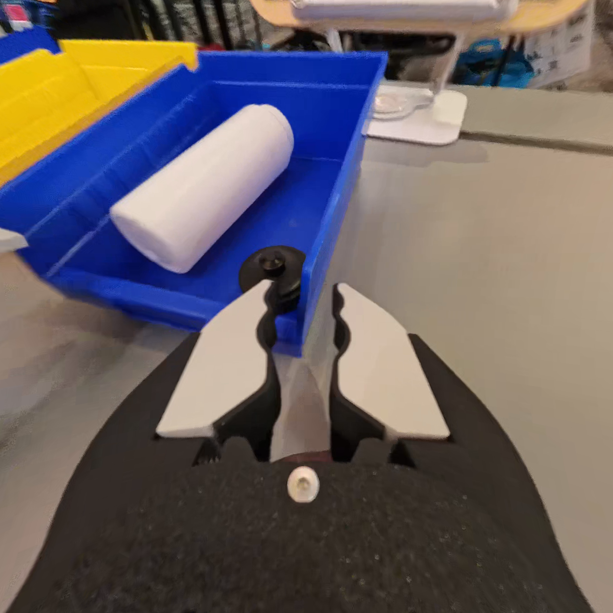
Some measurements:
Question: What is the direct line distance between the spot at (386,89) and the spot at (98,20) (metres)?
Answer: About 1.103 m

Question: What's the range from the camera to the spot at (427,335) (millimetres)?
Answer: About 202 mm

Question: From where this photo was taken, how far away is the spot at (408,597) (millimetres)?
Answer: About 37 mm

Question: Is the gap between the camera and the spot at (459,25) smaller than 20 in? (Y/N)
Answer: Y

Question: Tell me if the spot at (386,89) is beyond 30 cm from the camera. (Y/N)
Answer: Y

